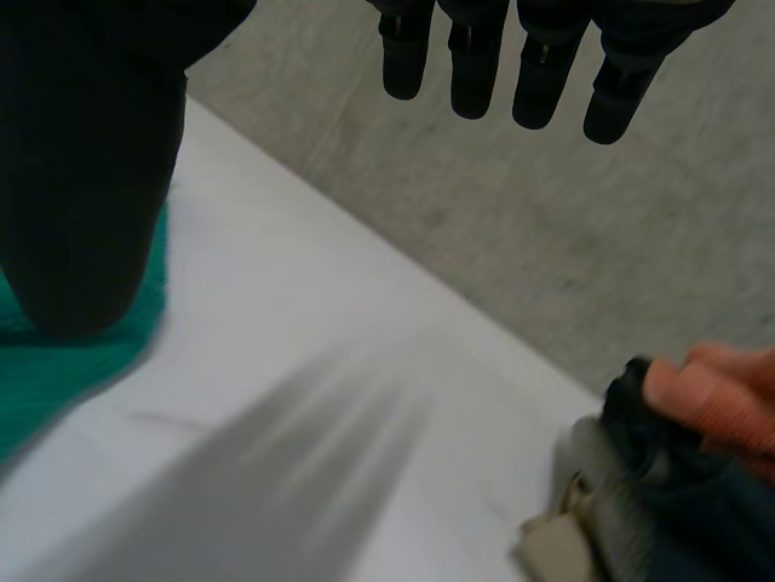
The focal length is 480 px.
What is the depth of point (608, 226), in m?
0.616
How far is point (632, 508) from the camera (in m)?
0.254
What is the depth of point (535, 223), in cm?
64.5
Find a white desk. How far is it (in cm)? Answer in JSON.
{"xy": [299, 361], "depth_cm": 33.1}
